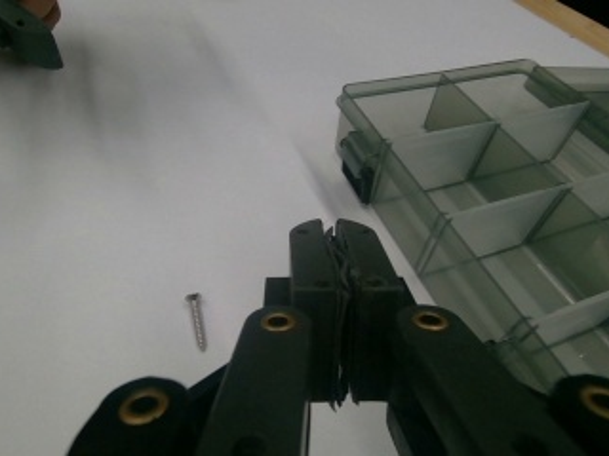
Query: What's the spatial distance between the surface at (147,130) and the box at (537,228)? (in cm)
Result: 22.1 cm
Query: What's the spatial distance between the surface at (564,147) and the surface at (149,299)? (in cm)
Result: 24.6 cm
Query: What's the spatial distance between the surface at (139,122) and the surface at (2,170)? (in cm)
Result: 7.9 cm
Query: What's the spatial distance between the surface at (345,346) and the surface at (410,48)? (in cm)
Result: 32.1 cm
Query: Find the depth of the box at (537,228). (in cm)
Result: 19.9 cm
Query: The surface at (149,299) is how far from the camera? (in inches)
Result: 7.0 in
